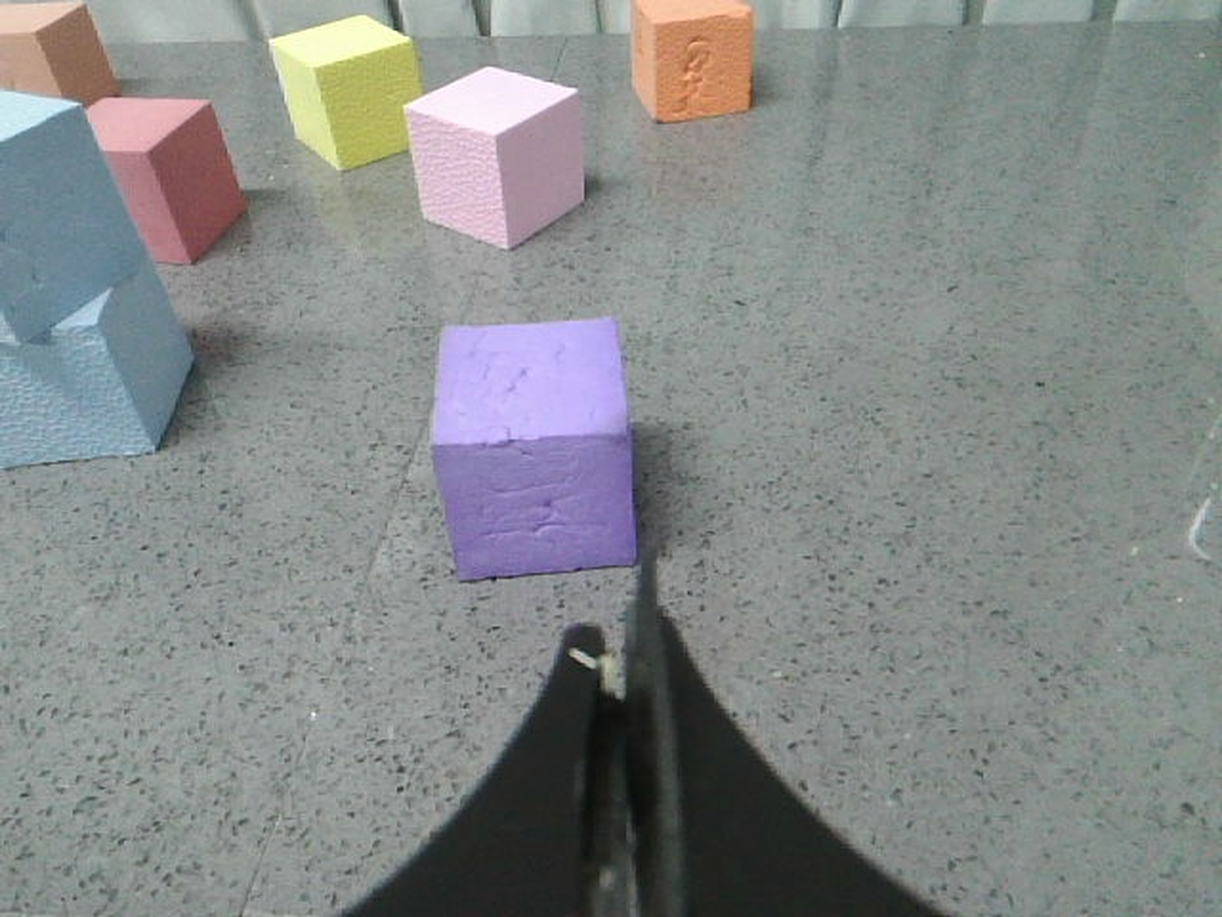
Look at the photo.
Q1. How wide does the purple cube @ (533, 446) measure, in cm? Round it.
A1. Around 6 cm across.

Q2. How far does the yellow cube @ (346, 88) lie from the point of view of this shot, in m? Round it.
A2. Close to 0.52 m.

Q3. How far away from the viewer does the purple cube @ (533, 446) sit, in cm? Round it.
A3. 27 cm.

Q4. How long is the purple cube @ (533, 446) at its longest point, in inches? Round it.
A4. around 3 in

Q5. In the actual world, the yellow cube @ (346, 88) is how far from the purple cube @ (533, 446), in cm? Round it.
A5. They're about 34 cm apart.

